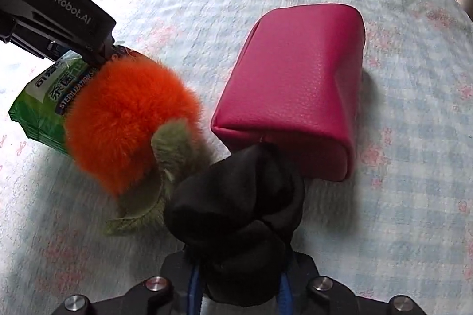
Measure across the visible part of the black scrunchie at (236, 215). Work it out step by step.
True size ≈ 4.7 cm
Edge pixels: (194, 259), (303, 194)
Size in the image = sqrt((303 - 194)^2 + (259 - 194)^2) = 127 px
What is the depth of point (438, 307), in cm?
9.4
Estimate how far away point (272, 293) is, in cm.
9.5
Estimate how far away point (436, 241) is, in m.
0.11
